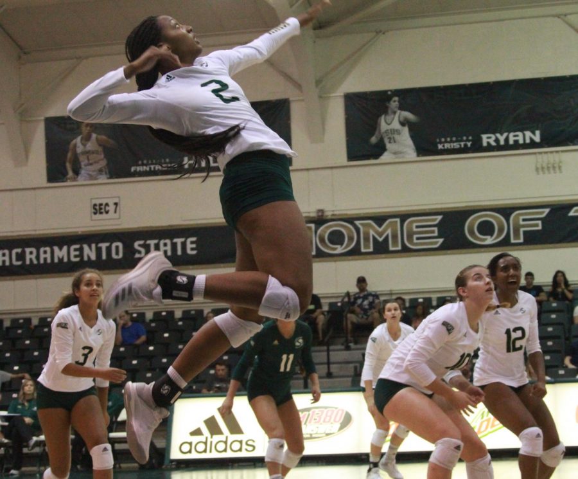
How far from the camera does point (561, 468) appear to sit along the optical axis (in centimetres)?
955

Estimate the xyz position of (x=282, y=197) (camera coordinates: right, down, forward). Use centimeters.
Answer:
(-3, -20, 387)

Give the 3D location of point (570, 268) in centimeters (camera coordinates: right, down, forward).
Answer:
(582, 60, 1666)

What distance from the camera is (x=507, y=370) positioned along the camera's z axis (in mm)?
6500

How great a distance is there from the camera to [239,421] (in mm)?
11773

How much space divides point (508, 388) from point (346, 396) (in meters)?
5.50

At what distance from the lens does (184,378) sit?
4219 mm

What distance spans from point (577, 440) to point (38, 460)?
7929 millimetres

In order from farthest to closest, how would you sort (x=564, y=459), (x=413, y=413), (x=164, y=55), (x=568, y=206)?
1. (x=568, y=206)
2. (x=564, y=459)
3. (x=413, y=413)
4. (x=164, y=55)

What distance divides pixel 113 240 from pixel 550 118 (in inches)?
388

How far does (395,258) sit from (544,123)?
4176 mm

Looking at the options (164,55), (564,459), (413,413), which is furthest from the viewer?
(564,459)

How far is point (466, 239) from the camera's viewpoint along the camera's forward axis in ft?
55.9

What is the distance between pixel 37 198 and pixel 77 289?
13.0 metres

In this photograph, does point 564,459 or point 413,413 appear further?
point 564,459

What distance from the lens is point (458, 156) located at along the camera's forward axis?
1717cm

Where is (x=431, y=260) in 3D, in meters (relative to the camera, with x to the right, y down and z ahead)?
(3.05, 0.45, 17.20)

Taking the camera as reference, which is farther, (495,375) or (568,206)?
(568,206)

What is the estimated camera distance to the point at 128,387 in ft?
13.8

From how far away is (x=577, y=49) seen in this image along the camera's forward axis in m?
17.0

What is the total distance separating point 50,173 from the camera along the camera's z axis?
1872 centimetres

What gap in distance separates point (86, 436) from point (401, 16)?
1376 cm
